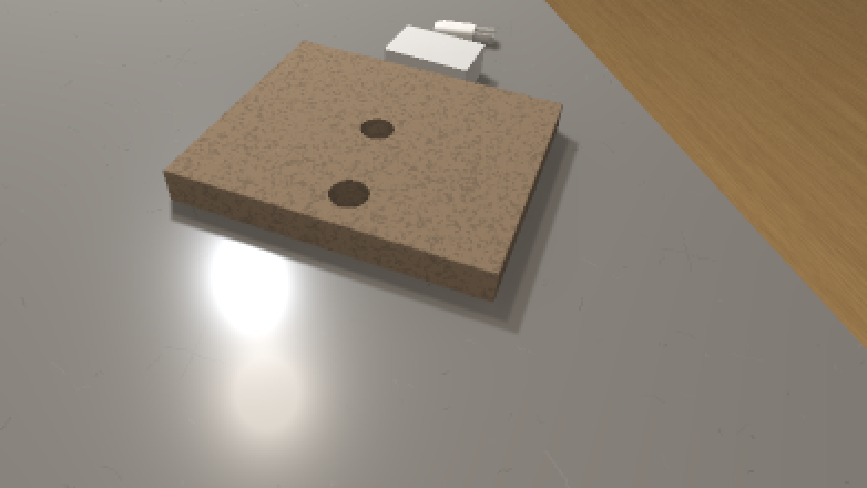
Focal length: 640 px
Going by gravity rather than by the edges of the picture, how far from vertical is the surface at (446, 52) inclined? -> Around 89 degrees.
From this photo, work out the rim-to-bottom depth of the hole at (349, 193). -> Around 1.6 cm.
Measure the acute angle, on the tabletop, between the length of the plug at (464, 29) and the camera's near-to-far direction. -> Around 85 degrees.
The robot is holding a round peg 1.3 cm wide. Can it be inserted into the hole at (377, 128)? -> Yes.
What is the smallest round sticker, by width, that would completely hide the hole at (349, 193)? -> Around 2.1 cm.
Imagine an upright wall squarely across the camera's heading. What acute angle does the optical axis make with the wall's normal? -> Around 46 degrees.
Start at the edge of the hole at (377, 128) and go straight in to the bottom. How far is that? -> Around 1.0 cm.
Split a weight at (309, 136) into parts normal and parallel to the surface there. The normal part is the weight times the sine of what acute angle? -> Around 90 degrees.
